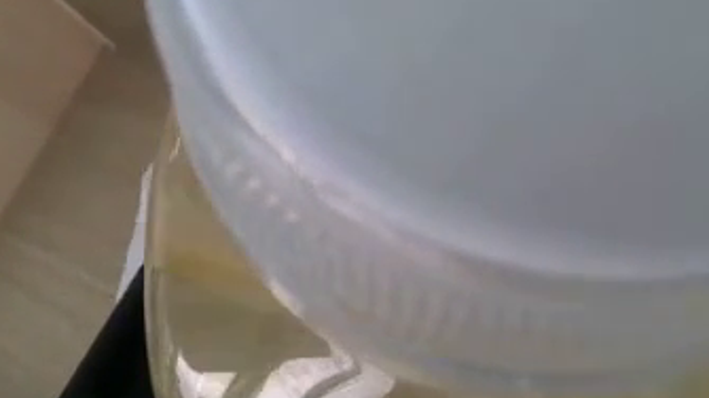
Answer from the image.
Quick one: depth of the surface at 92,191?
It's 54.9 cm away.
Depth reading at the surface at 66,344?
The depth is 47.2 cm.
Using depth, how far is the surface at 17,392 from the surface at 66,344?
My estimate is 4.8 cm.
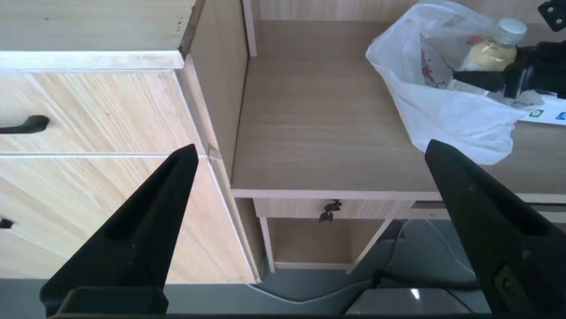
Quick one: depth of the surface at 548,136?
It's 52.0 cm away.
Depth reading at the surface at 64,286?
The depth is 6.8 cm.
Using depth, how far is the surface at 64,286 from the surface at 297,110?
My estimate is 50.0 cm.
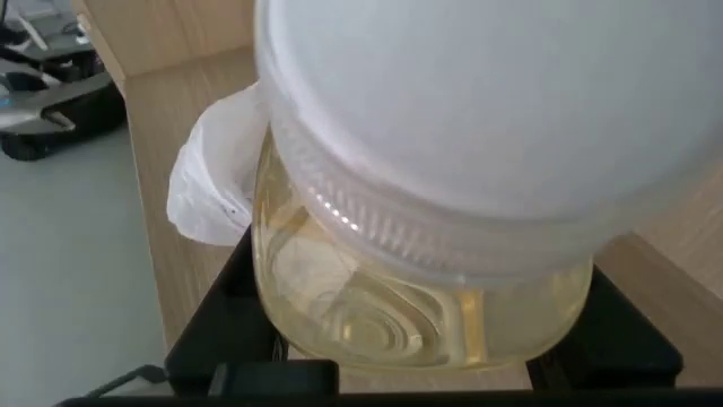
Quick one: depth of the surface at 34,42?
It's 167.4 cm away.
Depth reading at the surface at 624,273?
The depth is 37.3 cm.
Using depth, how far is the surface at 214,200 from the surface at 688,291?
My estimate is 43.0 cm.
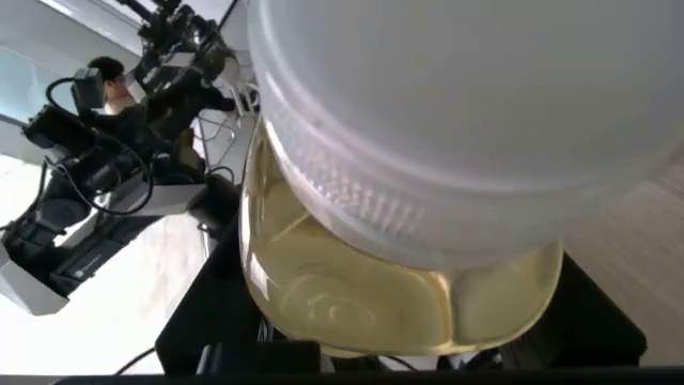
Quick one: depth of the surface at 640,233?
It's 32.6 cm away.
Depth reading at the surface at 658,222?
The depth is 32.0 cm.
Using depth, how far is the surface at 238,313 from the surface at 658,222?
My estimate is 39.8 cm.
